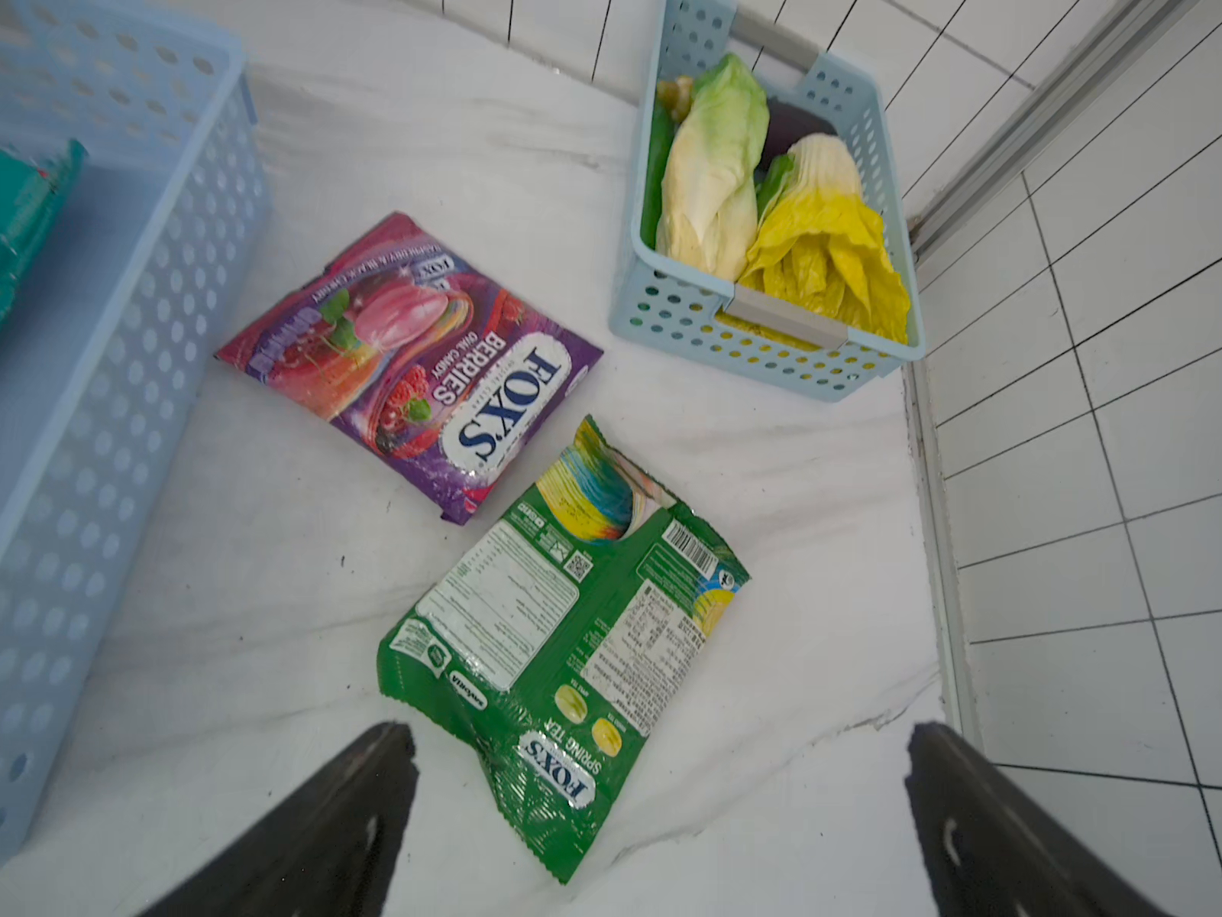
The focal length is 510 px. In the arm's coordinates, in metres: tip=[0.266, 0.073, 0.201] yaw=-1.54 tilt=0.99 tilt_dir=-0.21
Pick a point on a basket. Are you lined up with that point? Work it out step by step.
Basket: at (67, 412)
Spot straight below the gripper: (534, 749)
Error right in the image ≈ -0.175 m
Error up in the image ≈ 0.090 m
Image right, in the arm's axes = (cos(yaw), sin(yaw)) = (cos(-1.54), sin(-1.54)) = (0.031, -1.000)
Image up, in the arm's axes = (-sin(yaw), cos(yaw)) = (1.000, 0.031)
Move = error right · image right + error up · image up = -0.175 · (0.031, -1.000) + 0.090 · (1.000, 0.031) = (0.085, 0.178) m
New position = tip + move = (0.266, 0.073) + (0.085, 0.178) = (0.351, 0.251) m
Length of the move = √(0.085² + 0.178²) = 0.197 m
Lined up (within 0.02 m)? 0.197 ≥ 0.02, so no
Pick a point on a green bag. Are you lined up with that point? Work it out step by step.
Green bag: at (551, 641)
Spot straight below the gripper: (534, 749)
Error right in the image ≈ 0.002 m
Error up in the image ≈ 0.045 m
Image right, in the arm's axes = (cos(yaw), sin(yaw)) = (cos(-1.54), sin(-1.54)) = (0.031, -1.000)
Image up, in the arm's axes = (-sin(yaw), cos(yaw)) = (1.000, 0.031)
Move = error right · image right + error up · image up = 0.002 · (0.031, -1.000) + 0.045 · (1.000, 0.031) = (0.045, -0.001) m
New position = tip + move = (0.266, 0.073) + (0.045, -0.001) = (0.311, 0.072) m
Length of the move = √(0.045² + (-0.001)²) = 0.045 m
Lined up (within 0.02 m)? 0.045 ≥ 0.02, so no
